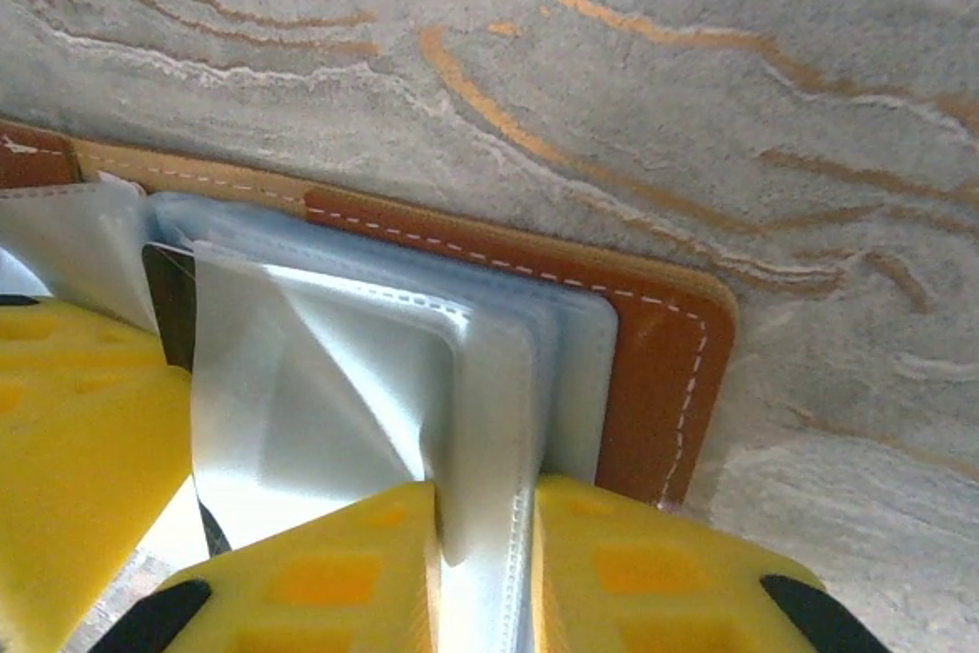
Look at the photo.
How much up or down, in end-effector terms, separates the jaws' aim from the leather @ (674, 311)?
3.4 centimeters up

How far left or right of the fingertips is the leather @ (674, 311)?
2.2 centimeters right

